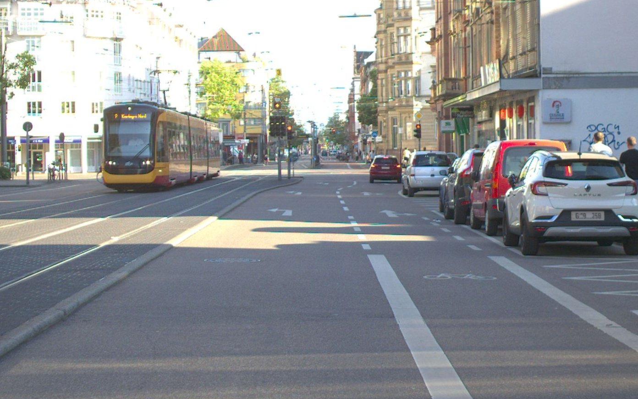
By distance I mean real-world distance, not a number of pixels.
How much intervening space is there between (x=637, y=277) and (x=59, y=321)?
361 inches

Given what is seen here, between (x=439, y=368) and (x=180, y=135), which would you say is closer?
(x=439, y=368)

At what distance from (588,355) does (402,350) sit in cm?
146

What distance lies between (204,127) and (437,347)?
61605 mm

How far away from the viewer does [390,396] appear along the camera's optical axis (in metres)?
9.93

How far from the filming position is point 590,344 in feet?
42.7

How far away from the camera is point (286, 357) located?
1177 cm

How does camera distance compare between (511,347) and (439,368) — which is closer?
(439,368)

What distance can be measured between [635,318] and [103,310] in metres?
5.12

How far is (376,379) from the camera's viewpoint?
10.7 m

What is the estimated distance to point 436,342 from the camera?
42.6 feet

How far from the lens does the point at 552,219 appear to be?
2294 centimetres

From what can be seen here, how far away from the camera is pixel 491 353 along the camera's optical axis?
1229cm

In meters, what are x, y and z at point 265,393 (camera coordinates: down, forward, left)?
(1.23, 10.06, 0.34)

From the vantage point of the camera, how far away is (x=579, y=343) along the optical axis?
13.1m

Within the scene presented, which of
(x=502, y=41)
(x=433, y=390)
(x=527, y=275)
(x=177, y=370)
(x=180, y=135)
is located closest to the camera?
(x=433, y=390)

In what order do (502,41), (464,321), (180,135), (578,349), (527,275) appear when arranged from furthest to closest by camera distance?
(502,41) → (180,135) → (527,275) → (464,321) → (578,349)

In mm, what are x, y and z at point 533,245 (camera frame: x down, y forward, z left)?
(677, 23495, -3212)

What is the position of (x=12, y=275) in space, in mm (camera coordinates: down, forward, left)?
(896, 18646, 3622)

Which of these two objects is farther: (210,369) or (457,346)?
(457,346)

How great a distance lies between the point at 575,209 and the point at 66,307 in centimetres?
1018

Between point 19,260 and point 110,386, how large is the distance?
38.4 ft

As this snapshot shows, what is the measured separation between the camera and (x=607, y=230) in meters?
22.8
